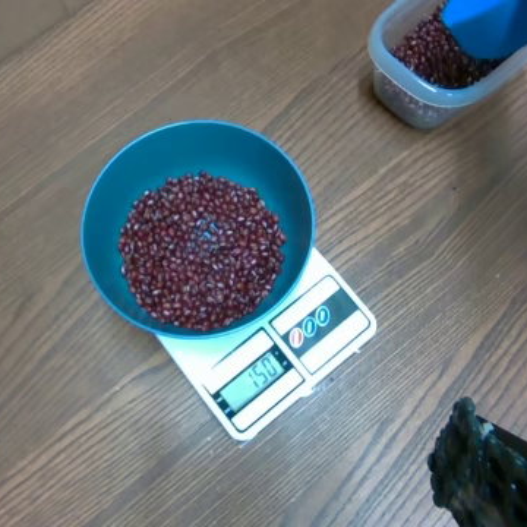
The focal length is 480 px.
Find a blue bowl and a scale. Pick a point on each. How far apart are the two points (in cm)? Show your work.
Blue bowl: pixel (186, 147), depth ≈ 38.6 cm
Scale: pixel (255, 368), depth ≈ 38.8 cm
Gap in the image plane ≈ 18.8 cm
Depth gap = 38.8 − 38.6 = 0.2 cm
Total distance = √(gap in the image plane² + depth gap²) = √(18.8² + 0.2²) = 18.8 cm
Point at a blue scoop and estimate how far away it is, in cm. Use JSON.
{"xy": [496, 27], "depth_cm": 35.6}
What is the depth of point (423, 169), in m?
0.454
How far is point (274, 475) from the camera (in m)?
0.377
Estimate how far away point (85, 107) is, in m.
0.504
